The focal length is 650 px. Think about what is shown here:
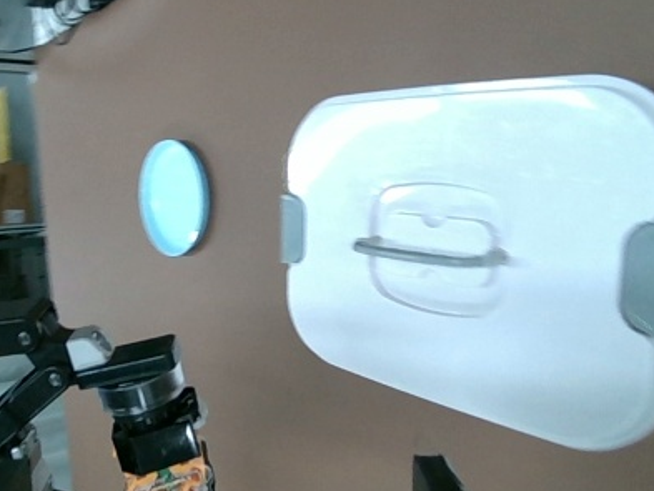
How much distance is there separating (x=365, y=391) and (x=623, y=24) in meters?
0.47

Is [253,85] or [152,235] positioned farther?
[152,235]

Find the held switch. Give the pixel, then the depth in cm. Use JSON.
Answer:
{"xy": [165, 471], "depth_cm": 26.6}

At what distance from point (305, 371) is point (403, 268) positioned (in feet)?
1.20

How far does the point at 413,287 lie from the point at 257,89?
454mm

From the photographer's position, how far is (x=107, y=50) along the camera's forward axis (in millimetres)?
1178

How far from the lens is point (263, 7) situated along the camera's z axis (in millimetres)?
844

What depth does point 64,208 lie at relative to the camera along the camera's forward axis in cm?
138.7

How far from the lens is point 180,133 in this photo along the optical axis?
40.05 inches

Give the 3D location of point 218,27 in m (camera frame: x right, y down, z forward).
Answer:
(-0.158, -0.317, 0.918)

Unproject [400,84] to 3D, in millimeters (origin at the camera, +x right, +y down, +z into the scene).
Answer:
(77, -173, 698)

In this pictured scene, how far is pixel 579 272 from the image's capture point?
16.71 inches

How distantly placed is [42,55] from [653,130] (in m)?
1.38

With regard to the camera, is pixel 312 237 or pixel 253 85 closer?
pixel 312 237

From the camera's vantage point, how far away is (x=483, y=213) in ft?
1.55

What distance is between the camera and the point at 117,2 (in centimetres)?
113.5

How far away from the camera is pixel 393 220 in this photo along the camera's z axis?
53.4 centimetres

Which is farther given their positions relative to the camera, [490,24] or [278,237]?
[278,237]
